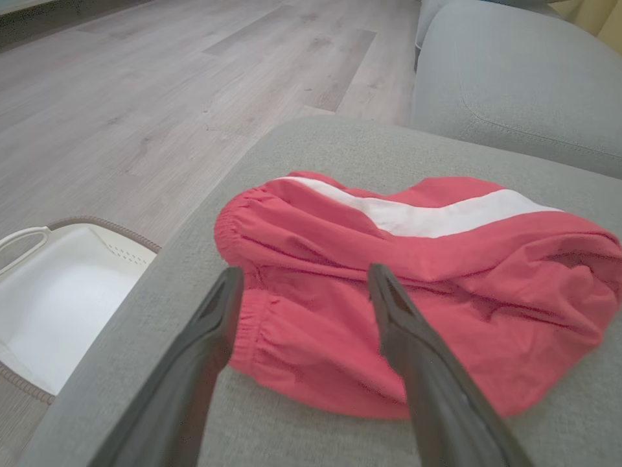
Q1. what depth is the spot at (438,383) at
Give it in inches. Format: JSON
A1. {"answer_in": 2.5}

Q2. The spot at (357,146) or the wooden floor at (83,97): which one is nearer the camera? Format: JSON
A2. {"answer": "spot at (357,146)"}

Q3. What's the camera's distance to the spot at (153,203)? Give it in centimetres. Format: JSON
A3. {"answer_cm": 78.5}

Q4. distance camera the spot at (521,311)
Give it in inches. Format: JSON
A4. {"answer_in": 6.9}

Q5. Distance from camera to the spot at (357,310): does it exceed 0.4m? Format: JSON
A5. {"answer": false}

